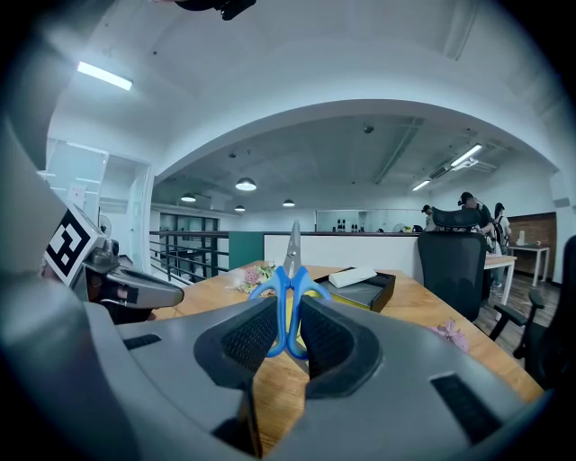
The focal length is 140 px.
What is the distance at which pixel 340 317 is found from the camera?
0.068 m

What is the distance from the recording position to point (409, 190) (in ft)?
13.050

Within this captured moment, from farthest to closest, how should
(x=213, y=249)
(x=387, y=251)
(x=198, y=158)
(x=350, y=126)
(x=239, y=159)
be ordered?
(x=239, y=159) > (x=350, y=126) > (x=198, y=158) > (x=213, y=249) > (x=387, y=251)

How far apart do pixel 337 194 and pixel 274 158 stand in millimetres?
2643

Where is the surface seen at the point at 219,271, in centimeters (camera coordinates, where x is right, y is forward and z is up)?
(-79.0, 141.1, -46.7)

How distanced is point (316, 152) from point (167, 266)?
13.959ft

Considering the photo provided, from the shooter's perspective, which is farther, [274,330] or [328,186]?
[328,186]

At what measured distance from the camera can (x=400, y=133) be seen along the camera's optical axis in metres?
2.254

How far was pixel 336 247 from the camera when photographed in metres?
0.856

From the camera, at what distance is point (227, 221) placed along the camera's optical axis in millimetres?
5560

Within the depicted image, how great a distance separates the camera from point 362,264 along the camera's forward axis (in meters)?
0.798

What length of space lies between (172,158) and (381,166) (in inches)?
213.99

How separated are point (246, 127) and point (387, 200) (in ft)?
16.514

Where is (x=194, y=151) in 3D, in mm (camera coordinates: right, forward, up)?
(-1359, 1580, 1133)

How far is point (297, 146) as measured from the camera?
124.33 inches

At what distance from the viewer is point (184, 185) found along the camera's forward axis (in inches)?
170.39

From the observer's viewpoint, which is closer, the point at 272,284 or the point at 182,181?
the point at 272,284

